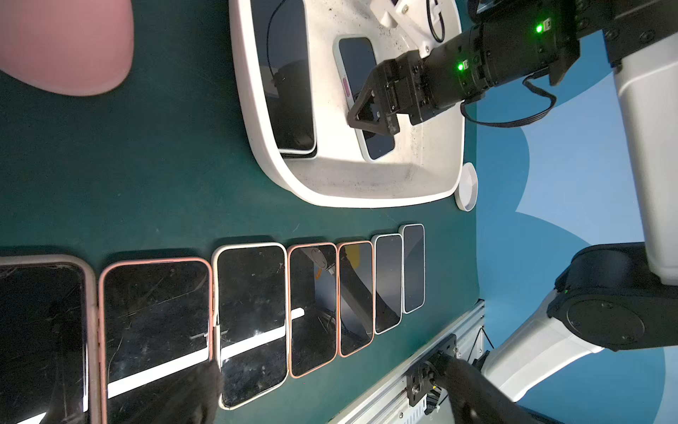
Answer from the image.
Input: To line the hand up with the phone near x=357, y=55, how far left or right, and how far up or down? No need to be exact.
Output: right: 31 millimeters, up: 135 millimeters
Input: What left-right and up-down translation of the end effector aligns it with the cream-white storage box near x=330, y=198, leaving depth alone? No need to be exact.
Output: left: 4 millimeters, up: 13 millimeters
Input: how far in front of the tool tip is the phone near x=357, y=55, along the approach
No need to be exact.
Output: 321 millimeters
Input: How much more must the gripper move forward for its fingers to be level with the cream-white storage box near x=330, y=198? No need to be exact.
Output: 136 millimeters
